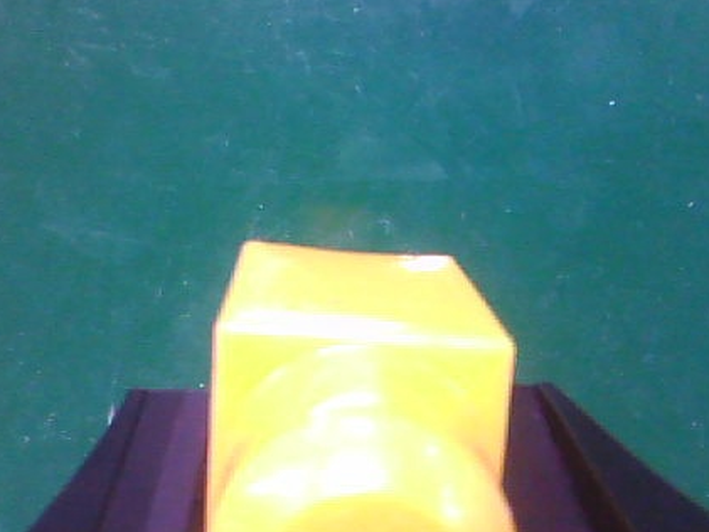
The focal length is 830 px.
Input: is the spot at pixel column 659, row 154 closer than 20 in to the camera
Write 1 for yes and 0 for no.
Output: 1
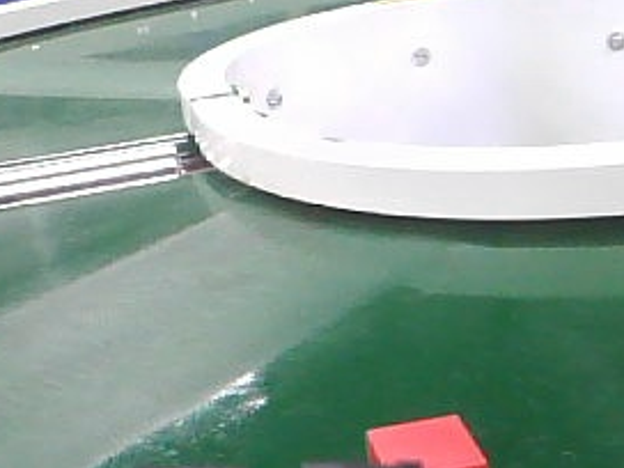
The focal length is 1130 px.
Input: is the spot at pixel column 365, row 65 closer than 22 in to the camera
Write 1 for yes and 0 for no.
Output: 0
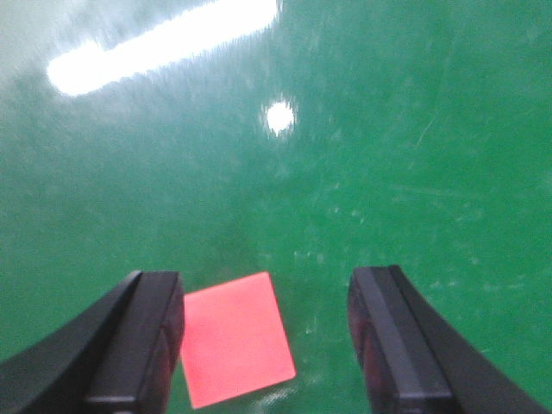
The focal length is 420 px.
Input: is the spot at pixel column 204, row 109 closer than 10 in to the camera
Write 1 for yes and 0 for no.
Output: 1
